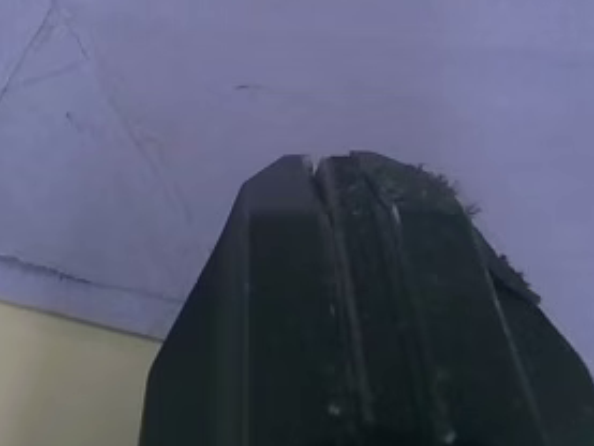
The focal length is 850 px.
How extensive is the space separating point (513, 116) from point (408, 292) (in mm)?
49

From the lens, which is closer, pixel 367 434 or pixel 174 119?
pixel 367 434

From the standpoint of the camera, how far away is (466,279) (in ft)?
0.219

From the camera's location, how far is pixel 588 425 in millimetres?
63

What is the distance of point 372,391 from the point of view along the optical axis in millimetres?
59

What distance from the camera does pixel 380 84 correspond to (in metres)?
0.108

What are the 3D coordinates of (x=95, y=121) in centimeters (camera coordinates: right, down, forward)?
(-2.5, -1.3, 10.3)

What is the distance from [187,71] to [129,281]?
29 mm

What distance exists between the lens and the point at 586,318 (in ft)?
0.307

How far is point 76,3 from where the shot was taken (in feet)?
0.369

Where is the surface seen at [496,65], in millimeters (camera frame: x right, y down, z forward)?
(26, -21, 109)

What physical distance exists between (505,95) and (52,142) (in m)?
0.057

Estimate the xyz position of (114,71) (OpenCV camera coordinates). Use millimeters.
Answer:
(-24, -20, 107)

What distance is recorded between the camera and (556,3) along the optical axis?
113 mm

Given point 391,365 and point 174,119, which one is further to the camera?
point 174,119

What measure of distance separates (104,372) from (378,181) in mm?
38

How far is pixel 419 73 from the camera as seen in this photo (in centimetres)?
10.9

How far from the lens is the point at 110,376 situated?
93mm
